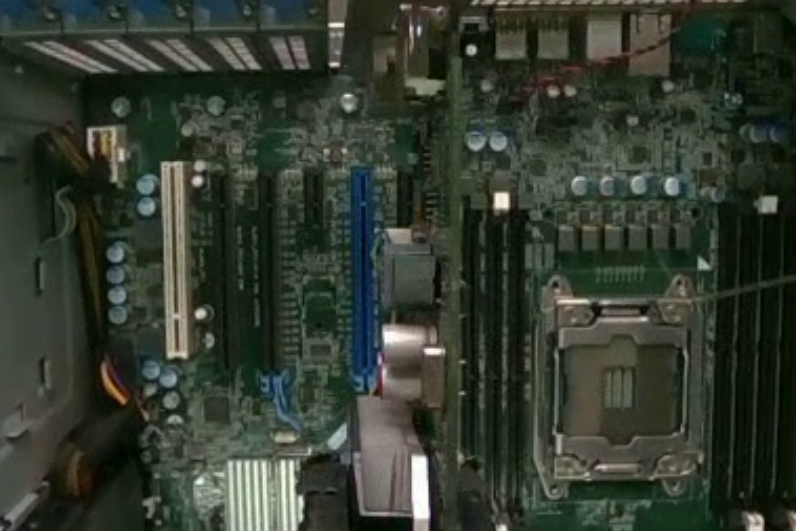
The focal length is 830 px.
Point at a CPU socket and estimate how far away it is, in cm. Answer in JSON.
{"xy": [622, 357], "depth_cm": 37.2}
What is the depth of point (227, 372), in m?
0.372
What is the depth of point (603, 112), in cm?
36.5
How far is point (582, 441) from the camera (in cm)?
37.3
